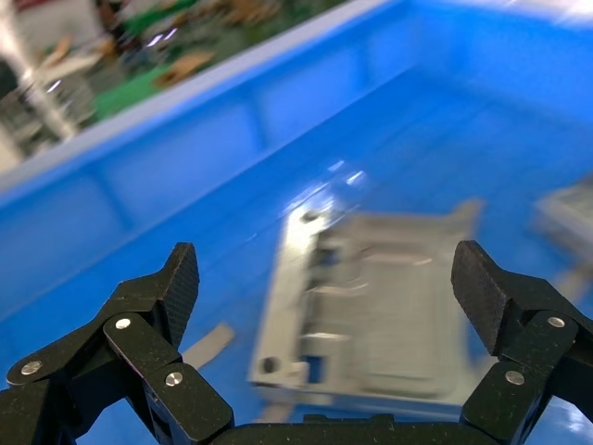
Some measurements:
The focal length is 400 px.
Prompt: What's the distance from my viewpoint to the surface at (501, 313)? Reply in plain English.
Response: Looks like 4.8 inches.

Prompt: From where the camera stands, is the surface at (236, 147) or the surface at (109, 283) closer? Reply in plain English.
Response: the surface at (109, 283)

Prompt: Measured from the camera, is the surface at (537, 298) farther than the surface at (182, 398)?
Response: yes

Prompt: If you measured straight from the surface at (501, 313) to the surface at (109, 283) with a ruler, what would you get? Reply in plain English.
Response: Estimated: 11.3 inches.

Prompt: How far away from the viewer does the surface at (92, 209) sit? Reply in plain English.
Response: Roughly 12.1 inches from the viewpoint.

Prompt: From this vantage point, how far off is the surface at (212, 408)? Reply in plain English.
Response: Estimated at 3.1 inches.

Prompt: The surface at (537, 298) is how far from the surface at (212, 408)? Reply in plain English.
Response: It's about 3.8 inches.

